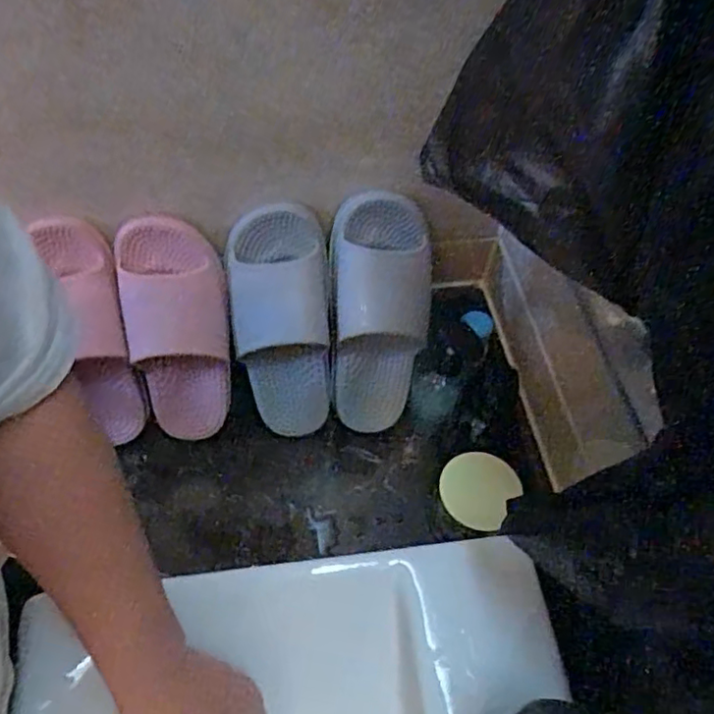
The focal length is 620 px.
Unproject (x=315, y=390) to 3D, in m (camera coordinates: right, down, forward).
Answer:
(-0.046, 0.037, 0.686)

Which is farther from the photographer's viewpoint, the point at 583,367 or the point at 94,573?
the point at 583,367

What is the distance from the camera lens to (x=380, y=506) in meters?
0.71

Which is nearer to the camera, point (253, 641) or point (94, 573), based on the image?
point (94, 573)

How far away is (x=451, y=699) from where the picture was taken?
505mm

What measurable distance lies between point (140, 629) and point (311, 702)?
202 mm

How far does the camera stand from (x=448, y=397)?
0.70 meters

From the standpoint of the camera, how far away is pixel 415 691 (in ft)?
1.69

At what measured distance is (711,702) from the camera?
1.377ft

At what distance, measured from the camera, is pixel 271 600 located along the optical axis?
529mm

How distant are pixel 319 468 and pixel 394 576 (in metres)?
0.22

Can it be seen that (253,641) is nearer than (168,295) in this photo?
Yes

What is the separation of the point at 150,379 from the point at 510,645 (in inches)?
16.81

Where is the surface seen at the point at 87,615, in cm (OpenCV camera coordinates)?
(-17.5, 16.8, 39.3)

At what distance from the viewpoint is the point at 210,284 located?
2.006ft

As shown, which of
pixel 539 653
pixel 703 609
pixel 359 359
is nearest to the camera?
pixel 703 609

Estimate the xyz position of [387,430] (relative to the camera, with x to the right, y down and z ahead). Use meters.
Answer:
(0.036, 0.089, 0.744)

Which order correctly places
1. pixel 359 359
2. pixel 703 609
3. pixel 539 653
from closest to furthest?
1. pixel 703 609
2. pixel 539 653
3. pixel 359 359

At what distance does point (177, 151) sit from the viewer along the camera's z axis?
562 millimetres

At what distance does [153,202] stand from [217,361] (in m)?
0.17

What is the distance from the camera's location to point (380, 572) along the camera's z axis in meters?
0.53

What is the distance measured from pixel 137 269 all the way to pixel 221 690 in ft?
1.25

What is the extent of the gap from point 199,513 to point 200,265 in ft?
0.90
